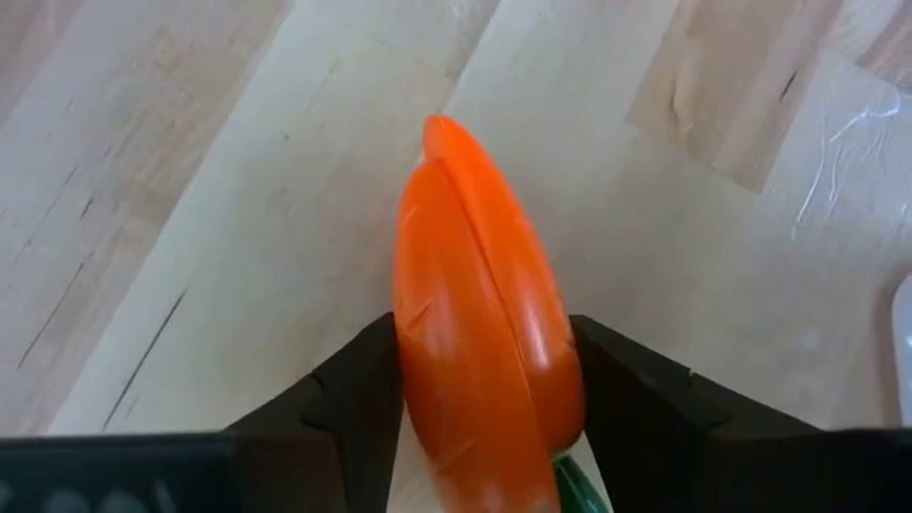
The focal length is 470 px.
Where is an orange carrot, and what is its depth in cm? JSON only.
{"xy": [478, 298], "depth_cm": 8.1}
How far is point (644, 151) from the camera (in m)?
0.12
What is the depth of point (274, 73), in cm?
11.6
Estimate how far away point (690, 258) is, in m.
0.12
